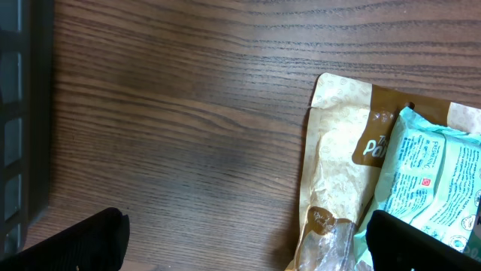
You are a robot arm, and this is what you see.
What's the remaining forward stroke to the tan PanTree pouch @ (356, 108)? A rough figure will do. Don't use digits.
Four inches.
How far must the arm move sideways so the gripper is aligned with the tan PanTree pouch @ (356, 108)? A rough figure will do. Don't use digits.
Right four inches.
